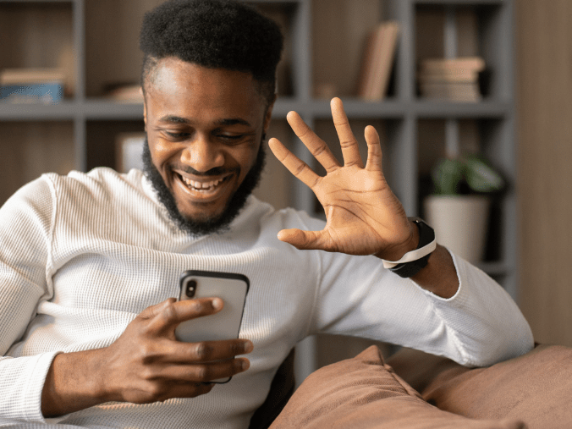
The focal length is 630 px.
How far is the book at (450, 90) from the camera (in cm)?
276.0
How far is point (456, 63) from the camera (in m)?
2.750
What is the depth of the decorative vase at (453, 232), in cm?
262.9
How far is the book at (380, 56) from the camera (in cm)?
271.5
